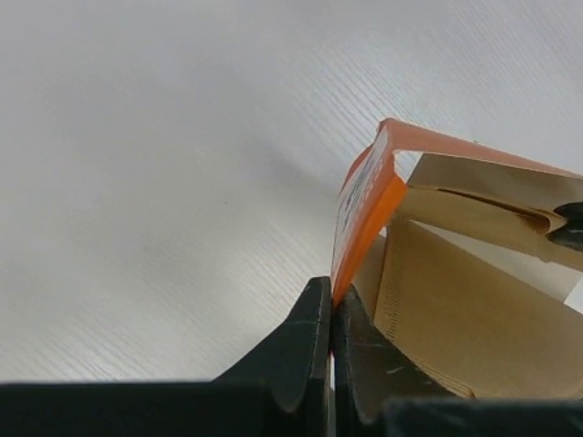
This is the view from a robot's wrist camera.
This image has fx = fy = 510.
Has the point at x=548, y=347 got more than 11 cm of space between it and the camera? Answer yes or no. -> Yes
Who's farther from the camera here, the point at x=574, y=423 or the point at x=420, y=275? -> The point at x=420, y=275
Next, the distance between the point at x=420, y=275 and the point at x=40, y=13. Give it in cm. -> 28.3 cm
